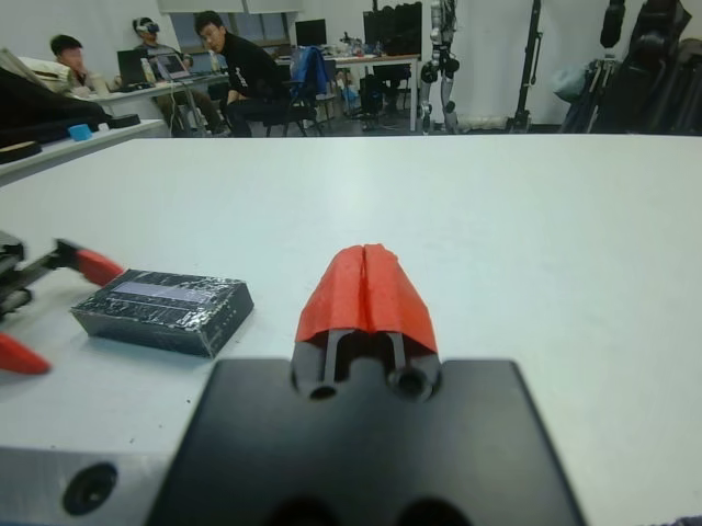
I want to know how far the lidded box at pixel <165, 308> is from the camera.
Approximately 0.228 meters.
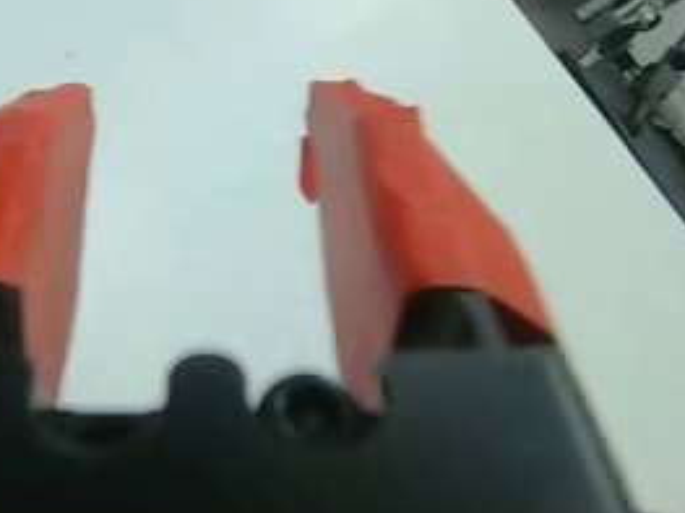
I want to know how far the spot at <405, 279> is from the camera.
Approximately 0.080 meters.
